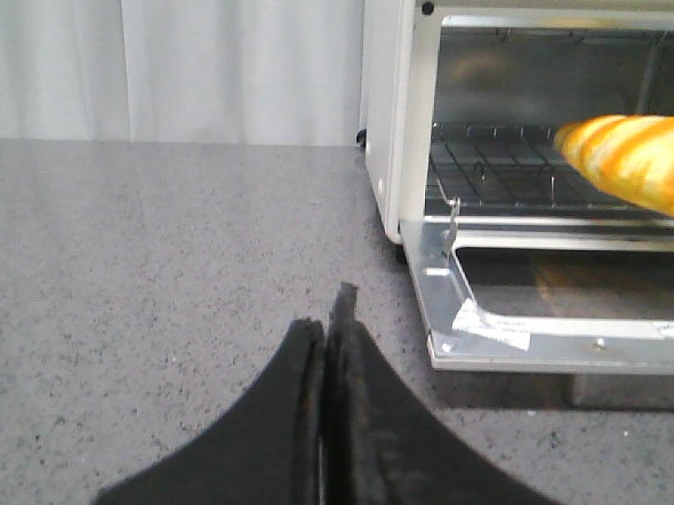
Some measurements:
Between point 145,429 and point 223,55, the one more in the foreground is point 145,429.
Taking depth into account, point 399,163 and point 89,450 are 26 centimeters apart.
The camera's distance to point 210,309 comes out to 37 centimeters.
Between point 399,163 and point 374,374, the object deeper in the scene is point 399,163.
Of point 89,450 and point 394,280, the one with the larger depth is point 394,280.
